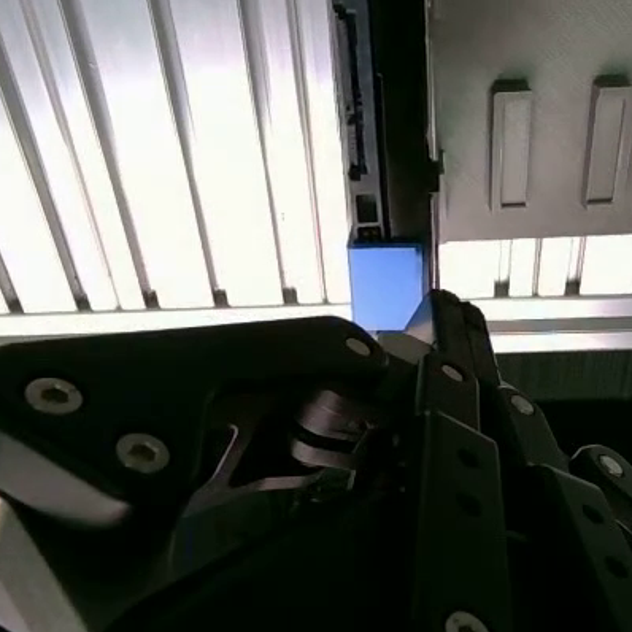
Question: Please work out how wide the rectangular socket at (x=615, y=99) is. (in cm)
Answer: roughly 2.0 centimetres

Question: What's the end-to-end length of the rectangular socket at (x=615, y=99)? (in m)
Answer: roughly 0.055 metres

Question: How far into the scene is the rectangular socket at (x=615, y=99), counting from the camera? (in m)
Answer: roughly 0.283 metres

